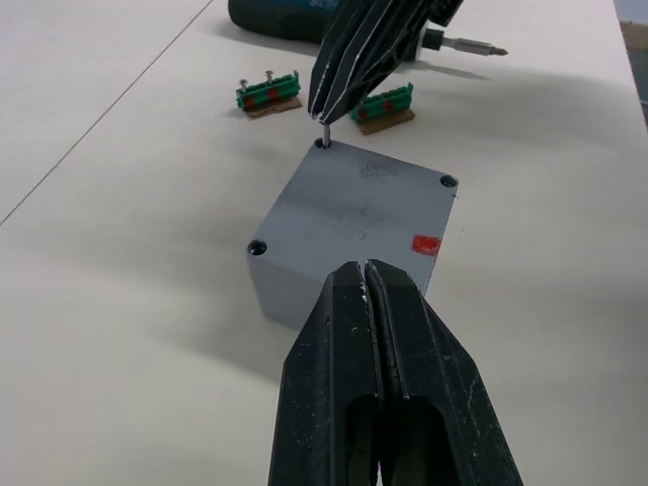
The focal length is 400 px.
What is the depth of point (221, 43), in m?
0.353
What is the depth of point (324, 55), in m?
0.170
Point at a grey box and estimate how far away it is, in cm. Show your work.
Location: (354, 203)
Opposite edges: (265, 218), (431, 269)
Size in the image = √((431 − 265)² + (269 − 218)²) = 174 px
Physical size ≈ 7.2 cm
Depth = focal length × physical size / size in the image = 400 × 7.2 / 174 = 16.6 cm
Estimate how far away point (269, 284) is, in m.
0.172
